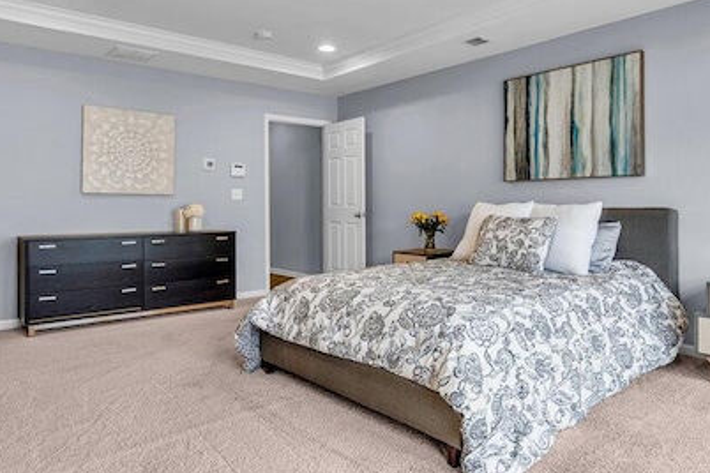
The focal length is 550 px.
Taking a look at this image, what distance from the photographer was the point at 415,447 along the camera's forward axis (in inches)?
94.6

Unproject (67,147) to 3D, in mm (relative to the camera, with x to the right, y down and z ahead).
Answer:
(-2525, -799, 5015)

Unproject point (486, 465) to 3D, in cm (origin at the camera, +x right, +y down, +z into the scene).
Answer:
(49, 85, 204)

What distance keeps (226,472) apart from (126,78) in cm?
420

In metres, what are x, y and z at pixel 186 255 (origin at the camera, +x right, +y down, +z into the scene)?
(-1.56, 0.16, 5.25)

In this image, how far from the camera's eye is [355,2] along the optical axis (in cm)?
394

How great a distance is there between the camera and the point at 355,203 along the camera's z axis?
20.4 ft

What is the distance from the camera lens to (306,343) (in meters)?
2.99

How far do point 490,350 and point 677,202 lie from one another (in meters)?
2.29

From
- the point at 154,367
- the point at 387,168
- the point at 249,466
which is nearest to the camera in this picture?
the point at 249,466

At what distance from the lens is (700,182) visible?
3.49m

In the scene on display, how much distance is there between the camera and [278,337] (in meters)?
3.30

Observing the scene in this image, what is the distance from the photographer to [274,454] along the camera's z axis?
2.37 metres

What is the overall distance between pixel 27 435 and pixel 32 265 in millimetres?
2251

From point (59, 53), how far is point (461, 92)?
3.62 m

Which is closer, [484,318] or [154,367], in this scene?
[484,318]

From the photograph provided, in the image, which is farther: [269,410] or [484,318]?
[269,410]

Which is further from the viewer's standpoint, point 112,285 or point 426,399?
point 112,285

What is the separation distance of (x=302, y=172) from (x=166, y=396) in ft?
15.1

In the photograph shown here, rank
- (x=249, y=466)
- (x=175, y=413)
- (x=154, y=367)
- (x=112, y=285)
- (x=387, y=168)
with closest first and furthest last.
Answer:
(x=249, y=466), (x=175, y=413), (x=154, y=367), (x=112, y=285), (x=387, y=168)

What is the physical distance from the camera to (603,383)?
2715mm

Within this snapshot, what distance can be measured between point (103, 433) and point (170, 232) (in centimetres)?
285

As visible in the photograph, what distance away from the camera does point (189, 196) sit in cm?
569
